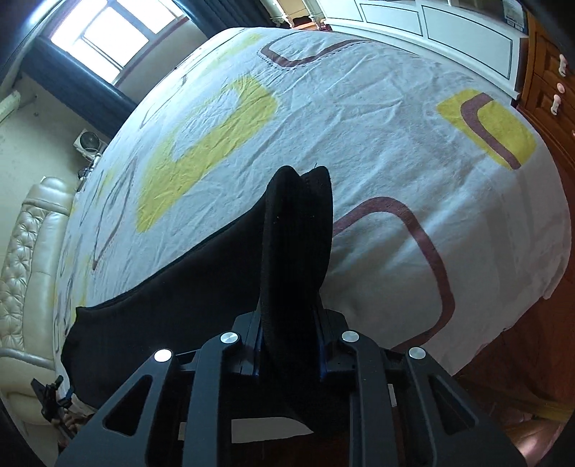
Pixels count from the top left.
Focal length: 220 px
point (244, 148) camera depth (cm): 20.0
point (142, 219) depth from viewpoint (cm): 26.0
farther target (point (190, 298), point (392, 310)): point (190, 298)
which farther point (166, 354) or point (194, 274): point (194, 274)
